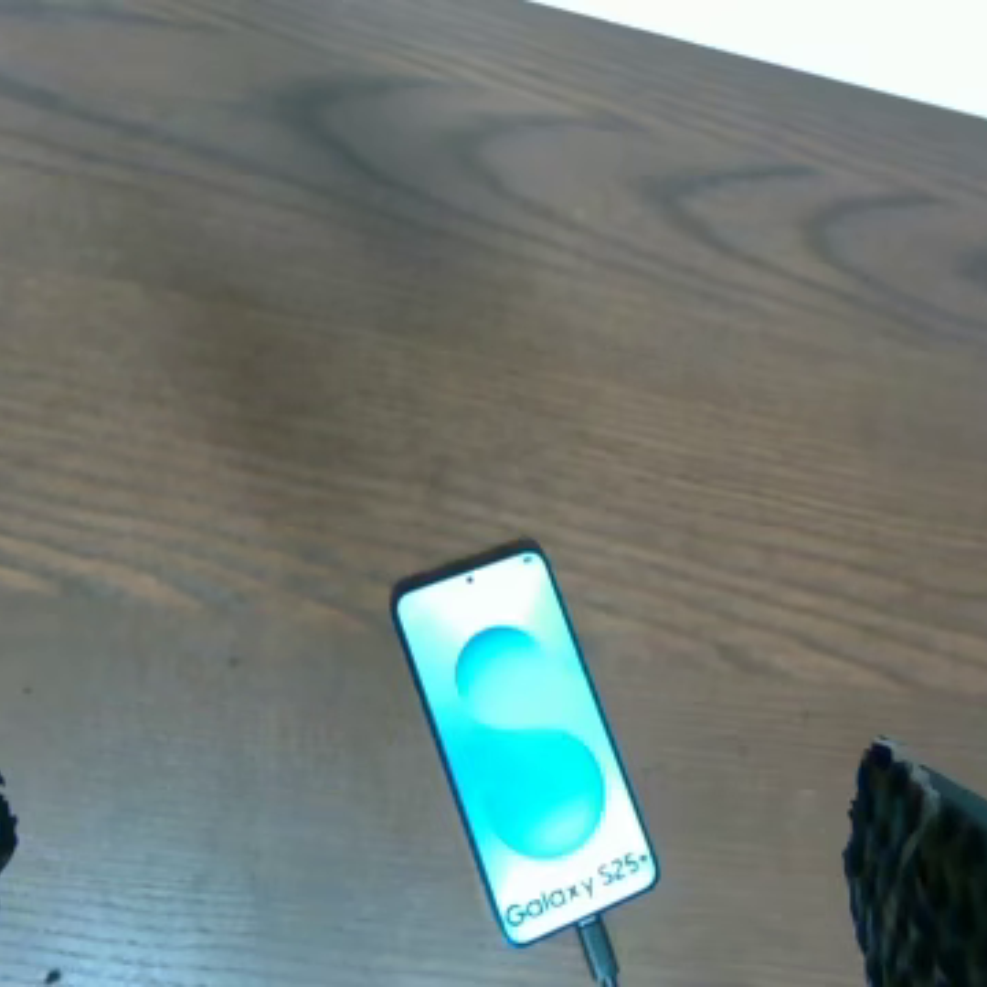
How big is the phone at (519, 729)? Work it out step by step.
Real size ~ 16.4 cm
Edges: (458, 559), (586, 915)
Size in pixels = sqrt((586 - 458)**2 + (915 - 559)**2) = 378 px
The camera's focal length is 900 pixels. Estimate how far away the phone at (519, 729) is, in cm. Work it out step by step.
Distance = focal length * real size / size in pixels = 900 * 16.4 / 378 = 39.0 cm
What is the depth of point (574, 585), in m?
0.421
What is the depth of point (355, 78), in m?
0.459
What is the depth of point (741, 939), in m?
0.399
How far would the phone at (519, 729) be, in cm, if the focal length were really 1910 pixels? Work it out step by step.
Distance = focal length * real size / size in pixels = 1910 * 16.4 / 378 = 82.9 cm
